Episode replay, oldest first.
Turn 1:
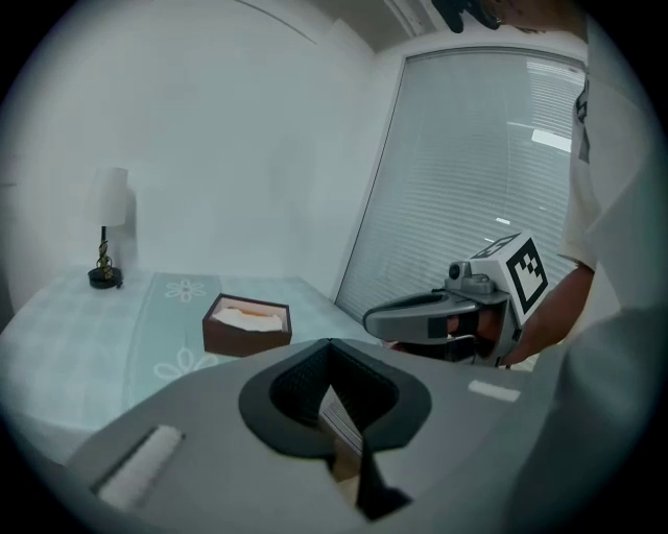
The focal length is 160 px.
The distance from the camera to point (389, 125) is 25.1 in.
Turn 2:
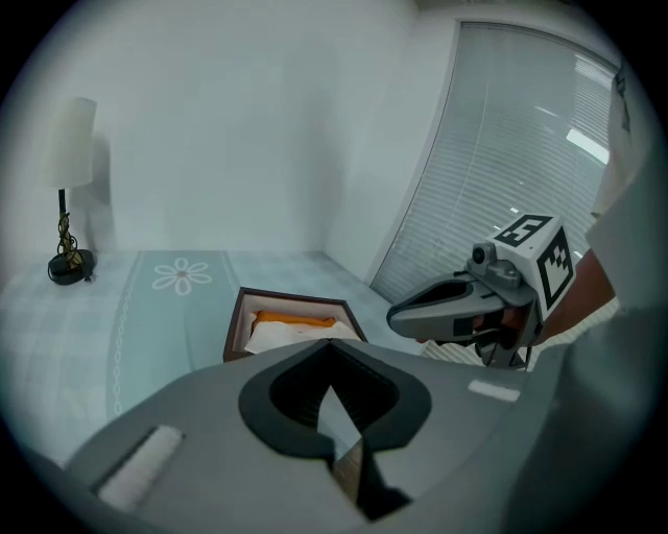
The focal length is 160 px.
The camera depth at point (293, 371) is 2.5 in.
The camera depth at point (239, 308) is 7.7 in.
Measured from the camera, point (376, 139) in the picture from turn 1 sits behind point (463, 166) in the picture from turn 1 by 9.5 in.
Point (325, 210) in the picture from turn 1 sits 34.4 in from the camera.
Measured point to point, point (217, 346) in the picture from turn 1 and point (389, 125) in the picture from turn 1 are 44.6 in apart.
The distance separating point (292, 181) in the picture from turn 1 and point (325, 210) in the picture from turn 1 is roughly 9.3 in.
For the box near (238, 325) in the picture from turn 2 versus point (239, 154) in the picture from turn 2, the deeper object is point (239, 154) in the picture from turn 2.
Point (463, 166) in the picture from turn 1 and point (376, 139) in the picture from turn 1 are 18.1 in apart.
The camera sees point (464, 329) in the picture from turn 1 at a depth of 4.6 in.
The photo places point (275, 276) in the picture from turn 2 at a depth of 18.3 in.
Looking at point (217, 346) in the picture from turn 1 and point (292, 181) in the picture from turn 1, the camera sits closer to point (217, 346) in the picture from turn 1.
